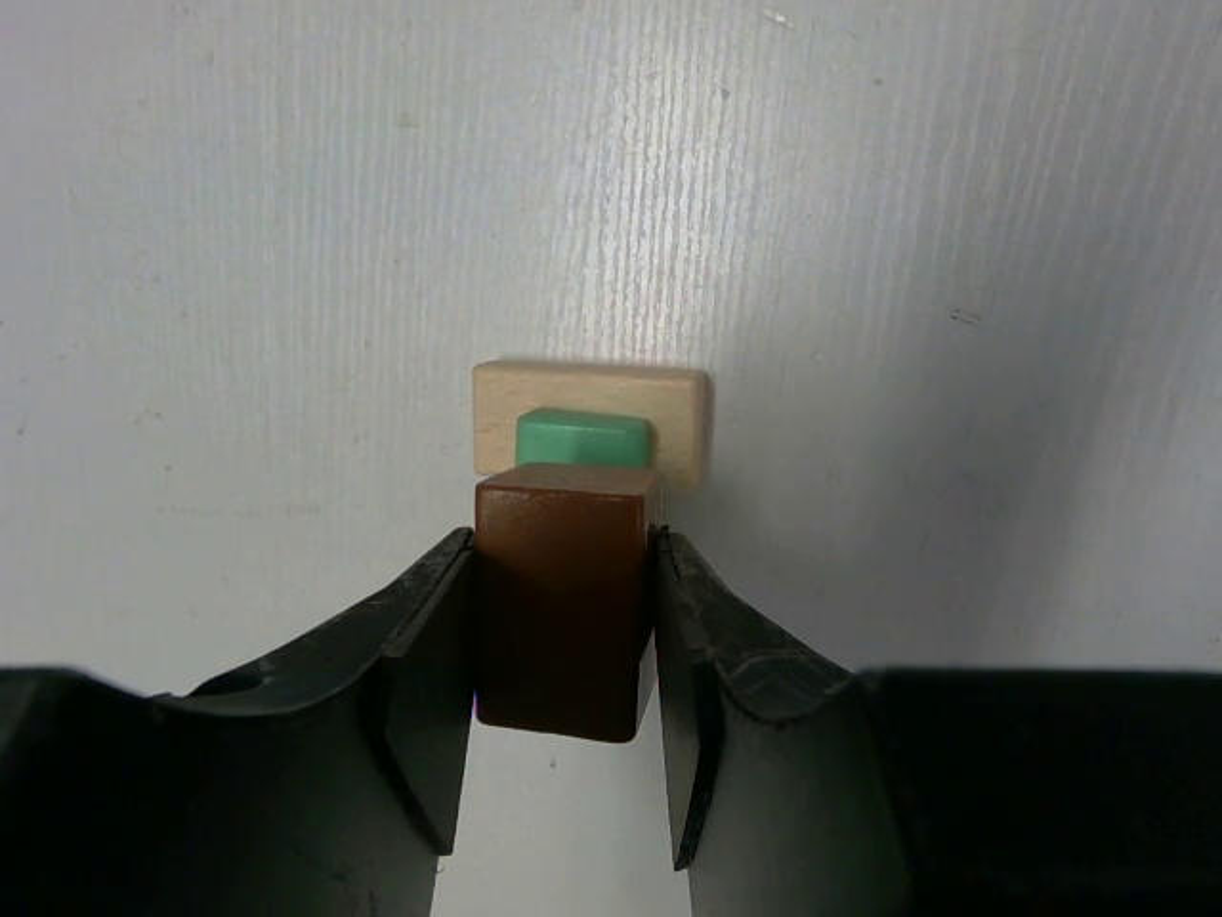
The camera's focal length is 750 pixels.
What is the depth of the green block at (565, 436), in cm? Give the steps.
Physical size ≈ 3.2 cm
Opposite edges: (516, 435), (649, 440)
Size in the image = √((649 − 516)² + (440 − 435)²) = 133 px
Depth = focal length × physical size ÷ size in the image = 750 × 3.2 ÷ 133 = 18.0 cm
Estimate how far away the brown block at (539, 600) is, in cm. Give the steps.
Physical size ≈ 3.1 cm
Opposite edges: (479, 598), (651, 605)
Size in the image = √((651 − 479)² + (605 − 598)²) = 172 px
Depth = focal length × physical size ÷ size in the image = 750 × 3.1 ÷ 172 = 13.5 cm
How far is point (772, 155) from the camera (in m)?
0.179
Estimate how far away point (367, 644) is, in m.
0.088
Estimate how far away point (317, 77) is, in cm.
20.4
